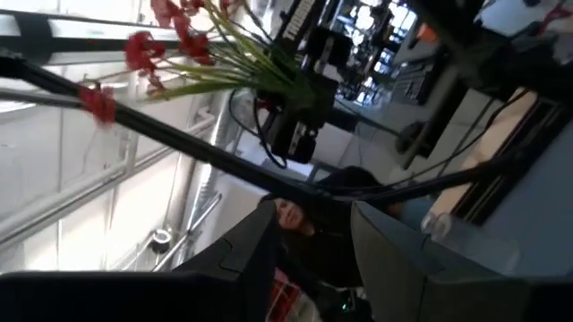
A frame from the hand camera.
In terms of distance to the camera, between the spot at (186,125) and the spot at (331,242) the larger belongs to the spot at (186,125).
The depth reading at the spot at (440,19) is 458 millimetres.
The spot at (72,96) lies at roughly 610 millimetres from the camera.
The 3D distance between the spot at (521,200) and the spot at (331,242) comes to 1019 millimetres.
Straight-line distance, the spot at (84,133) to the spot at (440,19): 3066 millimetres.
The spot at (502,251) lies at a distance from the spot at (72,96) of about 838 millimetres.
